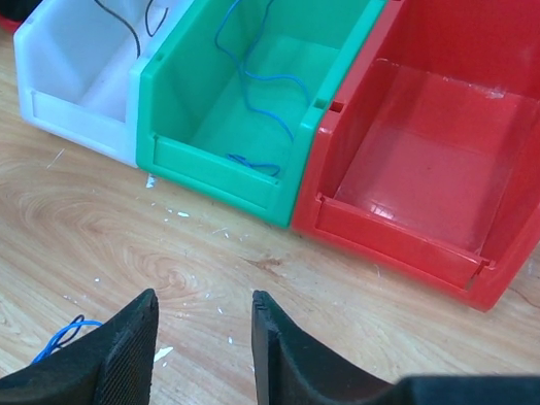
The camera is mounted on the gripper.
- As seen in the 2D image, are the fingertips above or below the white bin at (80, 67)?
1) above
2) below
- 2) below
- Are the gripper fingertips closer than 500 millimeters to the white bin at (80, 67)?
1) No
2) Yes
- 2) Yes
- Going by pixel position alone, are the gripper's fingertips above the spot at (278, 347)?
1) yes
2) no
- 1) yes
